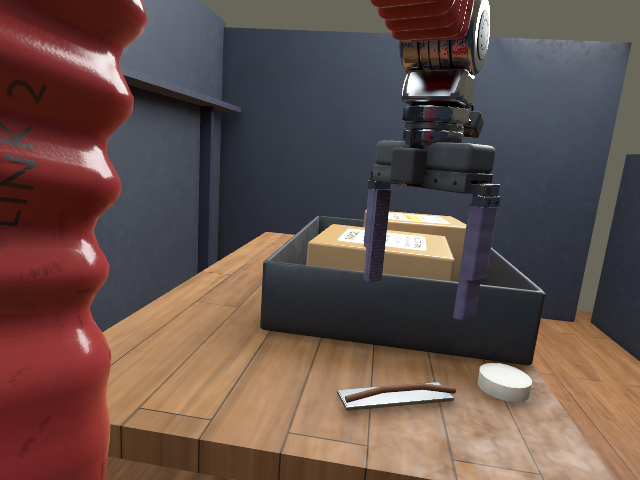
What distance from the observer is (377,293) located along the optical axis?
3.298 ft

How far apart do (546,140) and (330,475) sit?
134.80 inches

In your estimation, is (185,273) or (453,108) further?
(185,273)

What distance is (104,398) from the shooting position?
11.5cm

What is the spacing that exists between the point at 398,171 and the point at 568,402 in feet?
8.07

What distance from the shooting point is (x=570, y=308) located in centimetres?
355.0

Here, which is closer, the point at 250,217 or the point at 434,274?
the point at 434,274

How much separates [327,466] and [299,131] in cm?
324.0

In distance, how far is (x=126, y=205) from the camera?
2.44m

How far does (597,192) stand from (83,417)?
397.5cm

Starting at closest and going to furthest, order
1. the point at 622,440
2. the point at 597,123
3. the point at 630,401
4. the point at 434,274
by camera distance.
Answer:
the point at 434,274 < the point at 622,440 < the point at 630,401 < the point at 597,123

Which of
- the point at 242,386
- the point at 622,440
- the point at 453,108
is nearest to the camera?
the point at 453,108

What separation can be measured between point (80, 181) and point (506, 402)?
0.90 metres

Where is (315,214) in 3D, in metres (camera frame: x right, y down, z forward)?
(-0.040, -0.224, 3.724)

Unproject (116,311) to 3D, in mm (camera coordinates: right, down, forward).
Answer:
(-1177, 413, 2452)

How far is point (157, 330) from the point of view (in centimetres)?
102.5

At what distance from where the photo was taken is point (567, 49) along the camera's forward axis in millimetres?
3200

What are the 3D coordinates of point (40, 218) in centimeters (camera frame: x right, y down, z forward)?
(-6.5, -0.5, 9.9)

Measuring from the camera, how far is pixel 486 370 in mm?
877

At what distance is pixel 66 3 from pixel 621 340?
3.88 meters

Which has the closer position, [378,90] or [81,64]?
[81,64]

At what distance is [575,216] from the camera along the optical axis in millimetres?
3410

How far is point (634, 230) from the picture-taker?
3.11 m
